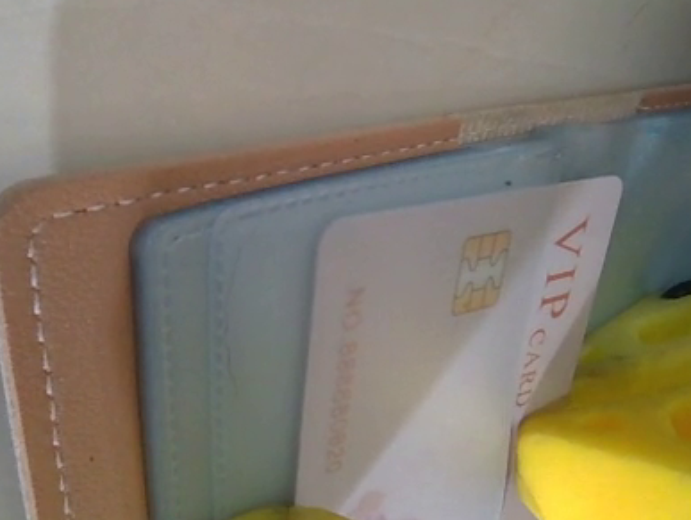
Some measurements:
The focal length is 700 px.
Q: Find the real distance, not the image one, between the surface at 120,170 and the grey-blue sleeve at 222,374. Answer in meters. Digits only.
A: 0.026
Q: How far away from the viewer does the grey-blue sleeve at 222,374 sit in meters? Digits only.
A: 0.079
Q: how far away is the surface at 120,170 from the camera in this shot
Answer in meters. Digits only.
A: 0.067
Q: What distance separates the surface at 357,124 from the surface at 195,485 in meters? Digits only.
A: 0.048
